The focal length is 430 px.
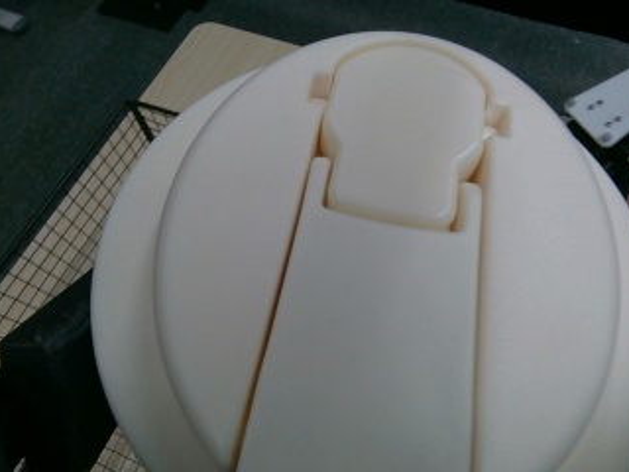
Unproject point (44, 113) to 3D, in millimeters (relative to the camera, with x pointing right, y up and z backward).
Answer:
(-851, 387, -1339)

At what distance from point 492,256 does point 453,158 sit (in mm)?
17

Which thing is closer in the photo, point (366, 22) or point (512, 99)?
point (512, 99)

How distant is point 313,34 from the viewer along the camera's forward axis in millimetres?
1474

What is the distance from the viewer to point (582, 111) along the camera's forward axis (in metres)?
0.350

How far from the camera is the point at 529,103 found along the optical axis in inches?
3.03

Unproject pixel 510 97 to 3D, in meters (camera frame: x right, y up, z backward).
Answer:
(0.036, 0.025, -0.077)

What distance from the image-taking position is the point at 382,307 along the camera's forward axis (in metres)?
0.060

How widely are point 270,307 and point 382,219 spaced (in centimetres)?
2.2

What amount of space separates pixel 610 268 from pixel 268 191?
54 mm

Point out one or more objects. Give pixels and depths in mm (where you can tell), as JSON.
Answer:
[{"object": "basket mesh", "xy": [26, 266]}, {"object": "cream lid", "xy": [392, 274], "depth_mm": 62}]

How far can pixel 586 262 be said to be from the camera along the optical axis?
0.210ft

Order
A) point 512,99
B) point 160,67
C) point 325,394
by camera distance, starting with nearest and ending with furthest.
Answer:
1. point 325,394
2. point 512,99
3. point 160,67

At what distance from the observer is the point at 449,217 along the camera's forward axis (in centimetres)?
6.6

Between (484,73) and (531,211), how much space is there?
1.14 inches

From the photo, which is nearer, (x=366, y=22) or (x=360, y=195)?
(x=360, y=195)

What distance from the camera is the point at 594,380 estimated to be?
5.8 cm

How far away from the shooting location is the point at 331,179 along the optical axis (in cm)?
6.9
